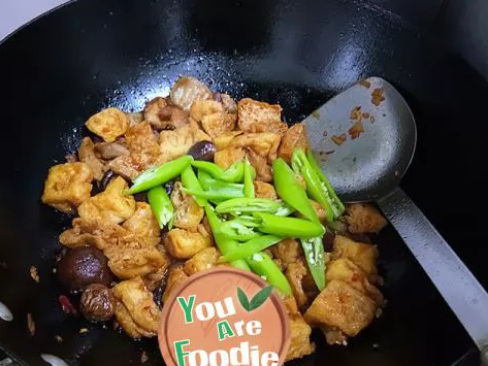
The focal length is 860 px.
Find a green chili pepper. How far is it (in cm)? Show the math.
Location: (316, 185)
Opposite edges: (294, 150), (336, 217)
Apparent span = √((336 − 294)² + (217 − 150)²) = 79 px
Real span ≈ 5.4 cm
Distance from the camera = focal length × real span / apparent span = 860 × 5.4 / 79 = 58.8 cm
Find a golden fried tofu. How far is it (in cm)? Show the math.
Location: (342, 308)
Opposite edges: (308, 307), (375, 309)
Apparent span = √((375 − 308)² + (309 − 307)²) = 67 px
Real span ≈ 4.0 cm
Distance from the camera = focal length × real span / apparent span = 860 × 4.0 / 67 = 51.3 cm
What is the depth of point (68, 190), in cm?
57.5
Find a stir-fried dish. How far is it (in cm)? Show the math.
Location: (209, 213)
Opposite edges: (49, 173), (377, 257)
Apparent span = √((377 − 49)² + (257 − 173)²) = 339 px
Real span ≈ 22.6 cm
Distance from the camera = focal length × real span / apparent span = 860 × 22.6 / 339 = 57.3 cm
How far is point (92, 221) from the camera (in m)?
0.572
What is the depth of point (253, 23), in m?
0.631
